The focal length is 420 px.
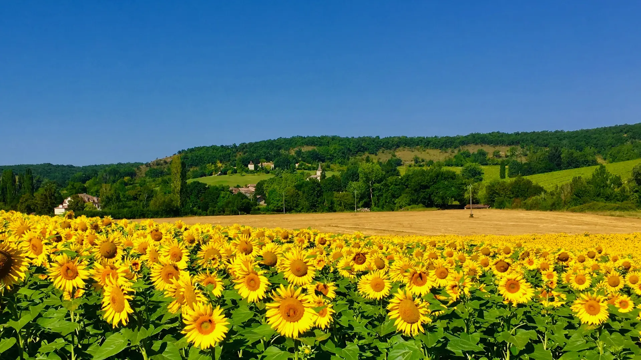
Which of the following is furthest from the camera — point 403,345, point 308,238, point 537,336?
point 308,238

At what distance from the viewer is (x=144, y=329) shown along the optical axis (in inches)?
107

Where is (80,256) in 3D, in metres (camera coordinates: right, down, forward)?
(-2.46, 0.78, 4.35)

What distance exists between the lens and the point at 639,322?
14.7 ft

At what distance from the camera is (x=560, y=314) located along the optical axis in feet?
15.4

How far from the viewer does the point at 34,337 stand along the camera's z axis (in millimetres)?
3574

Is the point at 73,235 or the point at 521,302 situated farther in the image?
the point at 73,235

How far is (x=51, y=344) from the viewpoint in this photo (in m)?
3.15

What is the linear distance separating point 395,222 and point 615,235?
91.2 ft

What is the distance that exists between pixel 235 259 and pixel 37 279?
6.11 feet

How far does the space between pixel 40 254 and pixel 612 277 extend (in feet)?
23.3

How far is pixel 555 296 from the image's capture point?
17.2 feet

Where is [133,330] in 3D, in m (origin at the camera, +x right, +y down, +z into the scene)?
(-1.24, 1.00, 2.80)

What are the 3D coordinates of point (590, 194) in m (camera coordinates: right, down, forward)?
(47.06, 2.47, 73.88)

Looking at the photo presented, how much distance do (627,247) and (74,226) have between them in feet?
62.9

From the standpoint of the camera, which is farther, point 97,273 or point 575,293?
point 575,293

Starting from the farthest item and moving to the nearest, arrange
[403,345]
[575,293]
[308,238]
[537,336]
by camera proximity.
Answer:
[308,238], [575,293], [537,336], [403,345]

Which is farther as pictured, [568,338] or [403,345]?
[568,338]

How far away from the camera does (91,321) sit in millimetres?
3635

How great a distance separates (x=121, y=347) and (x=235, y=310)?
2.63 ft

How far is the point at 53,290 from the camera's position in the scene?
393cm

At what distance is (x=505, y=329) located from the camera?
13.9ft

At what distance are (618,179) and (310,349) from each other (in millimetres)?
91699
